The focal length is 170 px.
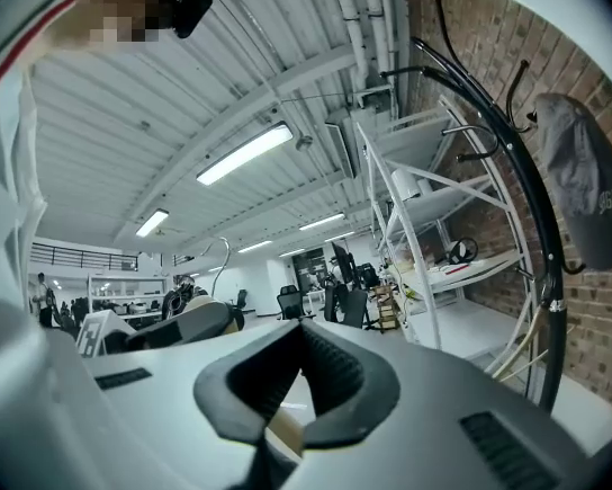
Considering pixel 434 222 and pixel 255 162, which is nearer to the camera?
pixel 434 222

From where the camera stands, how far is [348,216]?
14.451 ft

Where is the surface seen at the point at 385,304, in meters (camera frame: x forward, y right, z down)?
(3.190, 1.600, 1.210)

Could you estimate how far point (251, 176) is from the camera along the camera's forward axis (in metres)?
2.60

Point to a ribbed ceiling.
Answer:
[163,98]

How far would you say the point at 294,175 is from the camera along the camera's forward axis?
288.0 centimetres

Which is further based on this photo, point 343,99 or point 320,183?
point 320,183

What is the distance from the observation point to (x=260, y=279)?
14.791 feet

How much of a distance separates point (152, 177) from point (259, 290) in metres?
3.57

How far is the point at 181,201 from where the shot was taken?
8.639 feet

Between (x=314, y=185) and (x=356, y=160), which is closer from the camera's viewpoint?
(x=356, y=160)

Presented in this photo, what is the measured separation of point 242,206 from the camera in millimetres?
3529

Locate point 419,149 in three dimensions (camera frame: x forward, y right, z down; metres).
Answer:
(1.042, 0.860, -0.709)

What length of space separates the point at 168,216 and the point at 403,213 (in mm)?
4116

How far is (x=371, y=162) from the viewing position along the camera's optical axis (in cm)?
108.1

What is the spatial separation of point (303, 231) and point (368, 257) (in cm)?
196.6

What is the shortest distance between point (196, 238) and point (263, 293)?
2.41 meters

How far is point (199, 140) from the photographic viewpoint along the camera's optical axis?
1461 mm
